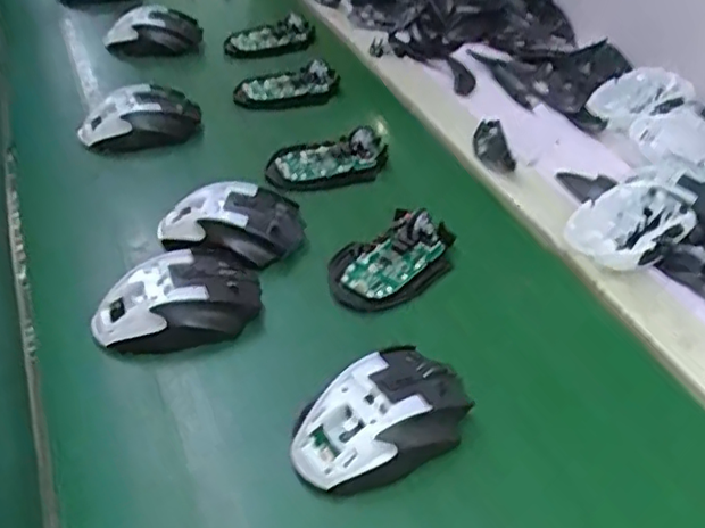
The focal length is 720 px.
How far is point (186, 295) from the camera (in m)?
0.490
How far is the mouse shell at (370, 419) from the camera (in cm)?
43.4
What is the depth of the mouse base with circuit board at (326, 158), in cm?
66.6
